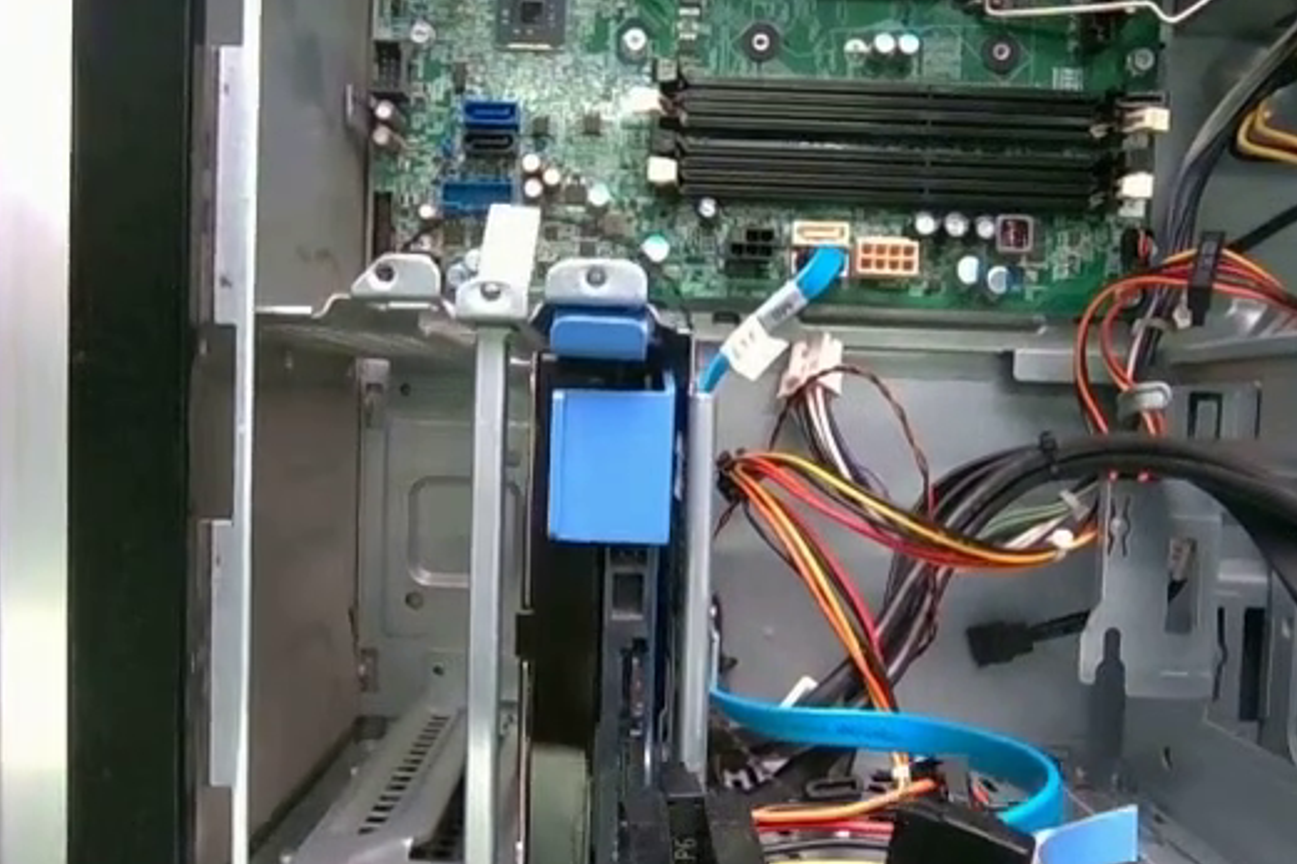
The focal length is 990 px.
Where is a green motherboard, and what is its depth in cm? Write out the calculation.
Location: (643, 8)
Edge pixels: (376, 67), (1158, 83)
Apparent size = sqrt((1158 - 376)^2 + (83 - 67)^2) = 782 px
Real size: about 24.2 cm
Depth = focal length * real size / apparent size = 990 * 24.2 / 782 = 30.6 cm
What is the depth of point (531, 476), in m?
0.174
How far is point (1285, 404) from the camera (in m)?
0.241
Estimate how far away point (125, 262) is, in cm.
15.3
